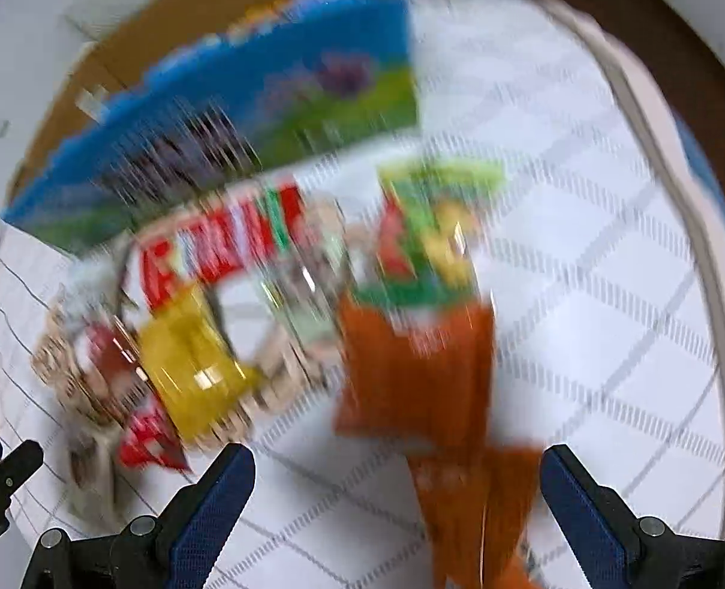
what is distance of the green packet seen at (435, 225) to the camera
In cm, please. 20.4 cm.
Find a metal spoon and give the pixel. Not in view.
